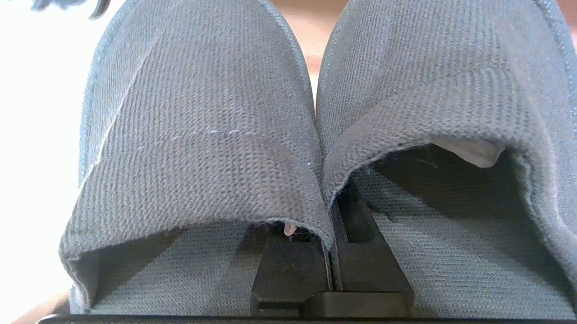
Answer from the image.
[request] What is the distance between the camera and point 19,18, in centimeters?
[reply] Around 46.1 centimeters.
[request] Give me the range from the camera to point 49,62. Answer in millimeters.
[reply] The depth is 537 millimeters.
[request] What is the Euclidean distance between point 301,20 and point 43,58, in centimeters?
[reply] My estimate is 49.0 centimeters.
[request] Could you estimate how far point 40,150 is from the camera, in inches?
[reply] The camera is 21.2 inches from point 40,150.
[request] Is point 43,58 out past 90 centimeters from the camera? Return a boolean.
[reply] False
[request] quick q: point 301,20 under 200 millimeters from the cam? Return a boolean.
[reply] False
